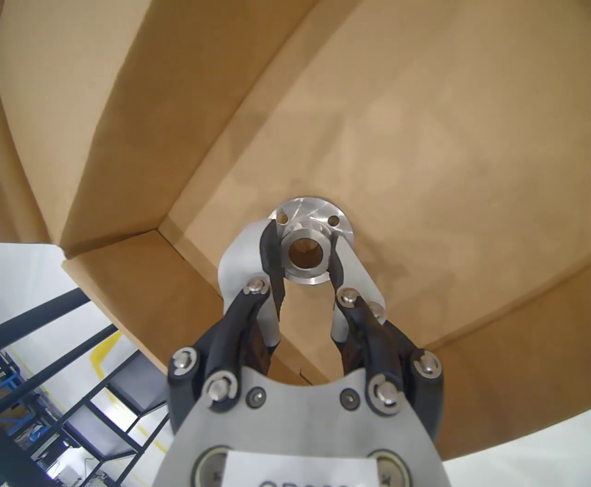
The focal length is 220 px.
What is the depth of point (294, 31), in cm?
11.3
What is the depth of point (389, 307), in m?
0.15
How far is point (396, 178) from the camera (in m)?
0.13
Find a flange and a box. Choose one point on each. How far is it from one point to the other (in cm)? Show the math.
Flange: pixel (306, 222), depth ≈ 13.7 cm
Box: pixel (430, 144), depth ≈ 11.9 cm
Offset in the image plane ≈ 7.9 cm
Depth offset = 13.7 - 11.9 = 1.8 cm
Distance = √(offset in the image plane² + depth offset²) = √(7.9² + 1.8²) = 8.1 cm
